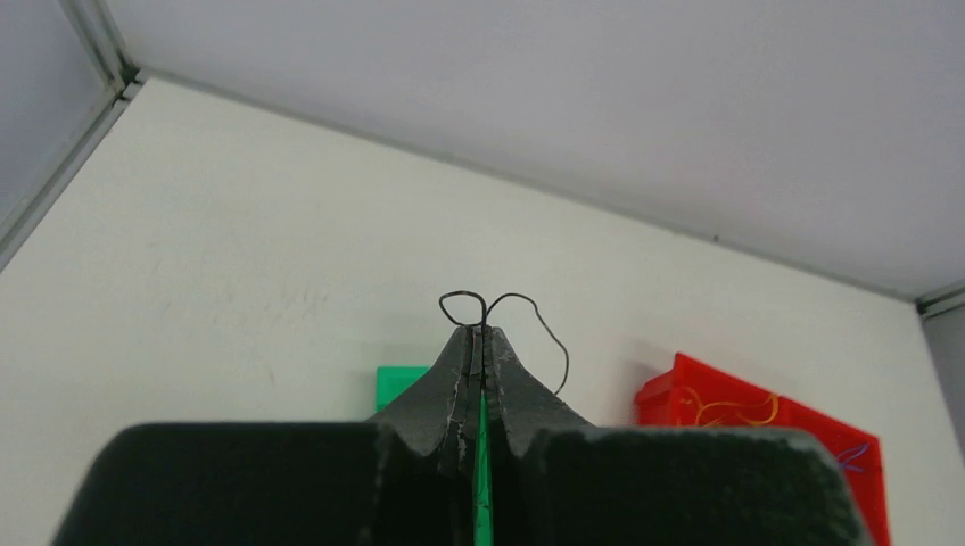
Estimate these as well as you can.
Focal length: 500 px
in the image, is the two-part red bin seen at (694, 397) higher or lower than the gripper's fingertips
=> lower
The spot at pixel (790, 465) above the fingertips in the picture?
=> no
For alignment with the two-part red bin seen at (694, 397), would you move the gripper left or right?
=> right
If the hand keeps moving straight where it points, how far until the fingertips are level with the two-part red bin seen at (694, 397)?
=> about 15.7 cm
